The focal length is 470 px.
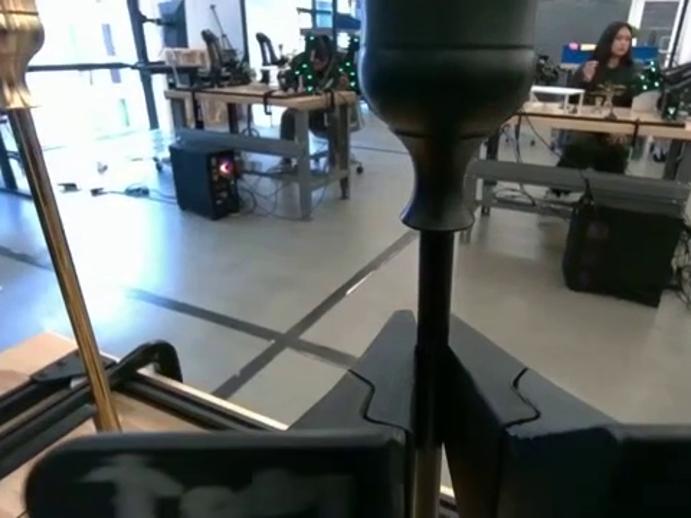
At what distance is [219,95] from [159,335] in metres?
2.021

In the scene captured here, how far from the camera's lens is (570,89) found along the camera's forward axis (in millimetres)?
2459

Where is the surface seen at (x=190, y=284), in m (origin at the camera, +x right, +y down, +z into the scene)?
(-0.851, 0.139, 2.682)

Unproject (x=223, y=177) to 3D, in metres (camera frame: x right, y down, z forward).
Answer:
(-0.896, -0.608, 3.573)

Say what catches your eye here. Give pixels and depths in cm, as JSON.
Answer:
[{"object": "black candlestick holder", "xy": [432, 216], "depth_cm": 7.9}]

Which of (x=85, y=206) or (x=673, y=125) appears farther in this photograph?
(x=85, y=206)

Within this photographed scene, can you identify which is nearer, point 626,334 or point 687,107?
point 626,334

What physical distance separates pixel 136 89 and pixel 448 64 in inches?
216.73

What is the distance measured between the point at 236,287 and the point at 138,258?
0.796m

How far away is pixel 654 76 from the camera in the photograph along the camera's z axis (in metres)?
2.548

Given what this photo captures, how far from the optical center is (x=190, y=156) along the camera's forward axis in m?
3.507

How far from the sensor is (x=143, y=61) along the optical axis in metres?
4.571

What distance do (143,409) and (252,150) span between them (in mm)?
3229

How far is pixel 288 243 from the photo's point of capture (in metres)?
3.167

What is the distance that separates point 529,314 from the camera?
2274 mm

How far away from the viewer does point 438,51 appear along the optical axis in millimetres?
67

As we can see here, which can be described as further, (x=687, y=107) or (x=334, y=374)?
(x=687, y=107)

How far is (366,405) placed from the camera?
2.53 inches
